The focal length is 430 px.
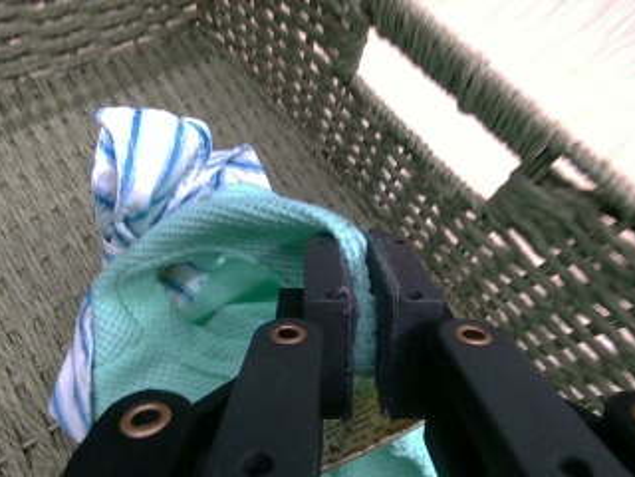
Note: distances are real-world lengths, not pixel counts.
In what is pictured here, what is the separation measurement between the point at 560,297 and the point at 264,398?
5.74 inches

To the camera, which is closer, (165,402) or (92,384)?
(165,402)

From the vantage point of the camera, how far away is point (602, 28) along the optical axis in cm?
37.0

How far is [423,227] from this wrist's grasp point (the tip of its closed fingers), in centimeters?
10.6

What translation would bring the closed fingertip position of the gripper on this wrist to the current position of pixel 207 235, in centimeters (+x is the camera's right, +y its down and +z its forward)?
(-4.1, -0.8, 1.0)

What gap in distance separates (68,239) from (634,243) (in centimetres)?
23.6

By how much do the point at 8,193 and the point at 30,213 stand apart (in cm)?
1.9

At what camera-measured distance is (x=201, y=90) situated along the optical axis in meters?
0.27

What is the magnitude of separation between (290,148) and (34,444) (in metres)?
0.19

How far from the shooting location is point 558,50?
0.35 meters

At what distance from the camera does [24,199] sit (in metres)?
0.22

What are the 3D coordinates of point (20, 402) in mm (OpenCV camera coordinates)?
(-125, 69, 179)

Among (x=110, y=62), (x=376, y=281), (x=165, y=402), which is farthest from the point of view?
(x=110, y=62)

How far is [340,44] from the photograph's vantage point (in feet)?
0.61

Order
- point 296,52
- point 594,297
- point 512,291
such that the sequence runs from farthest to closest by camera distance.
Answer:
point 296,52 > point 512,291 > point 594,297

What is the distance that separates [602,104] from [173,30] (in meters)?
0.31

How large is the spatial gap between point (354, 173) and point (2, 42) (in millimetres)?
203

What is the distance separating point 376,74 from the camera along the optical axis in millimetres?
302

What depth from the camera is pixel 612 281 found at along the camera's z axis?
14.2 centimetres

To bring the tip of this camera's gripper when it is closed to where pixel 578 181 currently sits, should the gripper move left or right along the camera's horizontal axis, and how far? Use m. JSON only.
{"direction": "right", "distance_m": 0.070}

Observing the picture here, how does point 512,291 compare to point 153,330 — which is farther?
point 512,291

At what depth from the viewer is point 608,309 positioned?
5.88 inches

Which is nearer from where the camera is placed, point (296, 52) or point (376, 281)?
point (376, 281)

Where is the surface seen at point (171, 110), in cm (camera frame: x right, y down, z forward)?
(-8.8, -7.7, 25.9)

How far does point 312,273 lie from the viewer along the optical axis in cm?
9.0

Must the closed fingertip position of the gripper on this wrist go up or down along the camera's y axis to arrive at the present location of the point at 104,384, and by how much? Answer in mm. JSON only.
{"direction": "down", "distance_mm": 30}

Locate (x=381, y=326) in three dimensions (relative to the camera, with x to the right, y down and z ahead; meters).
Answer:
(0.013, 0.018, 0.088)
